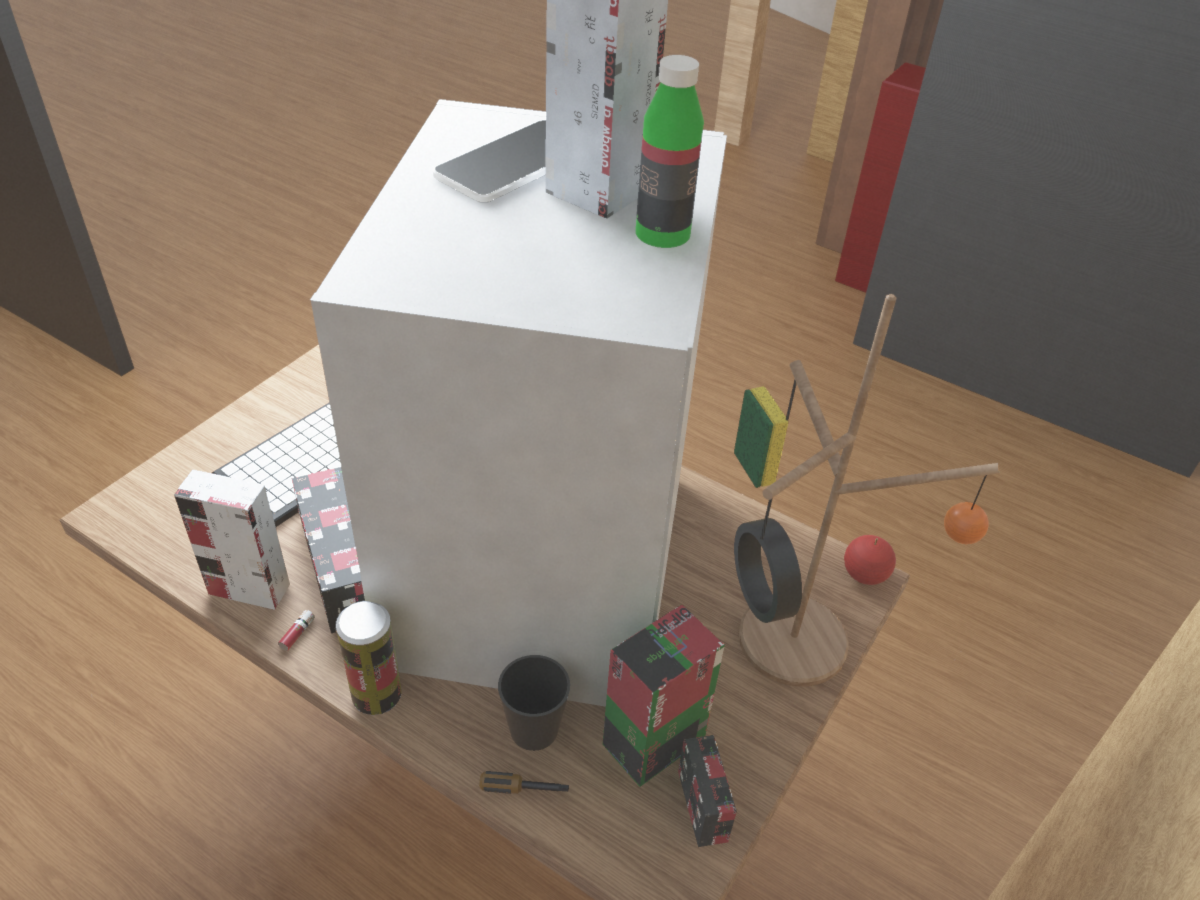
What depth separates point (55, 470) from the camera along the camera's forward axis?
223.1 centimetres

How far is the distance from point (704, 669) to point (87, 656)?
139.7 cm

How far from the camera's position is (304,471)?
1.331 meters

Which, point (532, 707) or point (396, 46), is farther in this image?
point (396, 46)

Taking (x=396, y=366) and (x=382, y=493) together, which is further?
(x=382, y=493)

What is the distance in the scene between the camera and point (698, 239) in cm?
88.8

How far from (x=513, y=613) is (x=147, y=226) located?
241.5 cm

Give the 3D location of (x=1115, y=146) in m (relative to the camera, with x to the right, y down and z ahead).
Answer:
(1.034, -0.609, 2.057)

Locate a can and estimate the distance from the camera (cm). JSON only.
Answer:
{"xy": [369, 657], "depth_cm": 102.0}

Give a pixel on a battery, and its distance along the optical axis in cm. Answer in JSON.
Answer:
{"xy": [296, 630], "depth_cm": 115.3}

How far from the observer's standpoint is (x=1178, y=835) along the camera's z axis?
73.6cm

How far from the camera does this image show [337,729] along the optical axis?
1.803 meters

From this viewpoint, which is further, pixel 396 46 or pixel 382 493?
pixel 396 46

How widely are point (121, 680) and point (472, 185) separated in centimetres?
136.6

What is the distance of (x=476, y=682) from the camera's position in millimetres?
1124

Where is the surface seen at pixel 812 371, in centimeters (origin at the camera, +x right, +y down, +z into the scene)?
(53.8, -19.9, 259.8)

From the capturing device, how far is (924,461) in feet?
7.785

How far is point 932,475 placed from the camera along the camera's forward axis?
974 mm

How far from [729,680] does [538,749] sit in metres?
0.229
